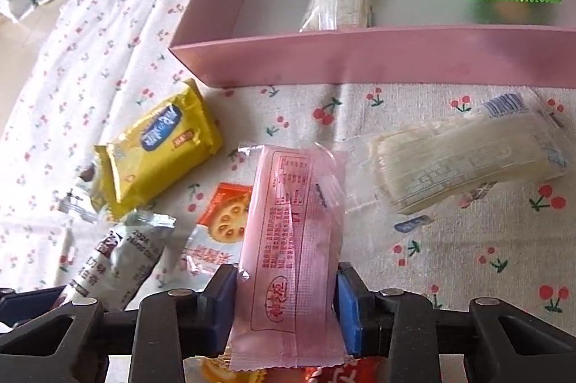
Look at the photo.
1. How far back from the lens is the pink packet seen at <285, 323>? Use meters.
About 0.123 meters
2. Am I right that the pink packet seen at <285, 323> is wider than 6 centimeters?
No
